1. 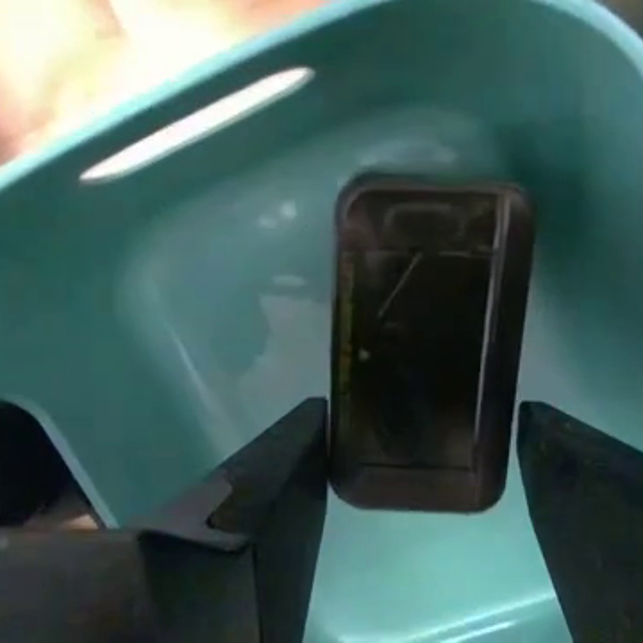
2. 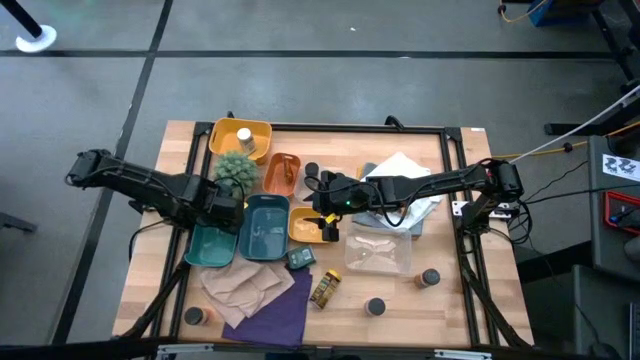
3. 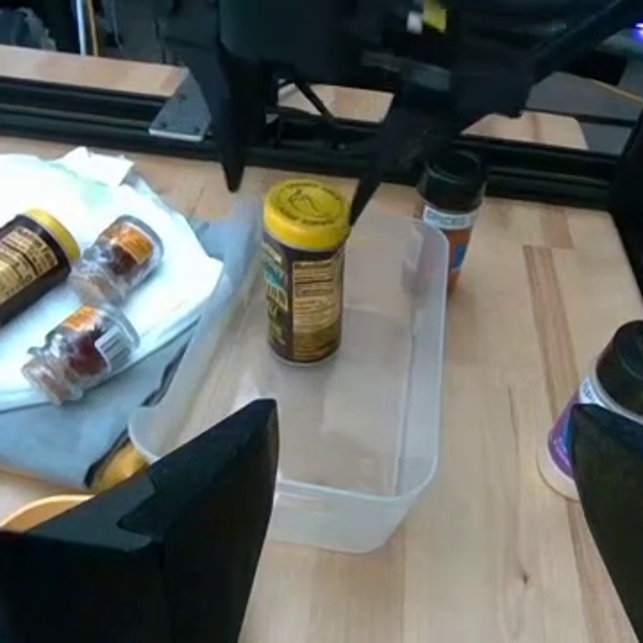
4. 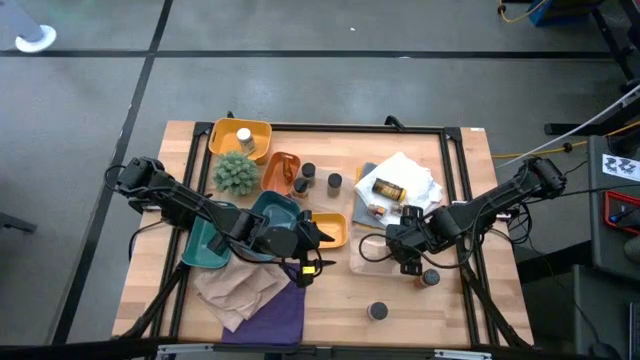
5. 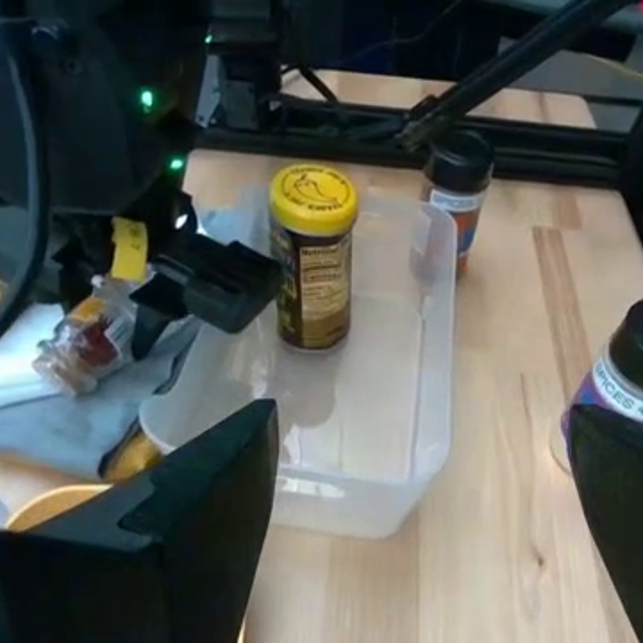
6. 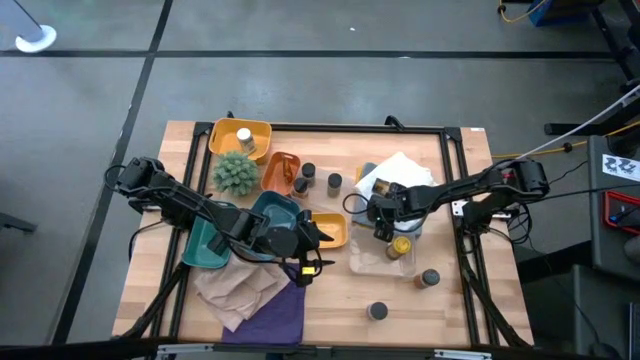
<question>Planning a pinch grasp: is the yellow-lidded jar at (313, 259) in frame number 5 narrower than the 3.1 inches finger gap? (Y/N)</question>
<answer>Y</answer>
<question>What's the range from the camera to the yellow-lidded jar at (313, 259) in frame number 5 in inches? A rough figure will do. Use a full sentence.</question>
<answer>The z-distance from the camera to the yellow-lidded jar at (313, 259) in frame number 5 is 13 inches.</answer>
